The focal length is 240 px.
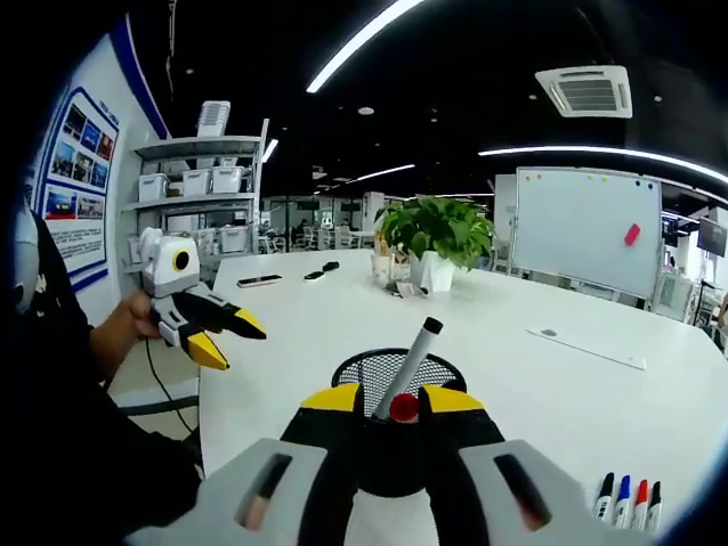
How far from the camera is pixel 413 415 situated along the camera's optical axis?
3.82 inches

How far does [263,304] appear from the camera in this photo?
0.576 meters

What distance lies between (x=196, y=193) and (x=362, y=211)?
449.9 centimetres

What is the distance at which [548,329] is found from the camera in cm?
41.0

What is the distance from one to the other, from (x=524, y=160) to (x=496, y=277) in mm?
4085

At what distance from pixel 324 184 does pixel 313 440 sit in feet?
20.173

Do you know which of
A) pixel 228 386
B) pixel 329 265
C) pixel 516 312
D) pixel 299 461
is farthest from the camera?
pixel 329 265

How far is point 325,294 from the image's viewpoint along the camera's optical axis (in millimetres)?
683

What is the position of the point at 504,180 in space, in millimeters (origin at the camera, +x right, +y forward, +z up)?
(3032, 4316, 2053)

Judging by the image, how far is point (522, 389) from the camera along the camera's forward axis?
24.1 centimetres

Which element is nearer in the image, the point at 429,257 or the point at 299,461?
the point at 299,461

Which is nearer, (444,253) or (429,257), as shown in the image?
(444,253)

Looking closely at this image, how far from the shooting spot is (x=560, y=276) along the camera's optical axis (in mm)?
957

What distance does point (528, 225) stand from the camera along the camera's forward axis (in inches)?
43.02

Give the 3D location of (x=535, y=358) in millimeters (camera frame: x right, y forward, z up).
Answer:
(285, 308, -143)

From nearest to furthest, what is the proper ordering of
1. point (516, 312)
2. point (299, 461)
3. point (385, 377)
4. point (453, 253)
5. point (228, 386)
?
point (299, 461) < point (385, 377) < point (228, 386) < point (516, 312) < point (453, 253)

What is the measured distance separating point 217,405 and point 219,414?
0.67 inches

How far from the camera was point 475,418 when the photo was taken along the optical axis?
67 millimetres

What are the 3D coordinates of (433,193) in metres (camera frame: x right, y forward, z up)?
(1.624, 5.359, 1.920)

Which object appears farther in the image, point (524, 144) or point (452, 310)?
point (524, 144)

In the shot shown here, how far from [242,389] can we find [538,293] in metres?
0.918

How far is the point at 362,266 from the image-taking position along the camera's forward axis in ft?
3.827

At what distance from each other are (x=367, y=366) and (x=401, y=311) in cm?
38.3
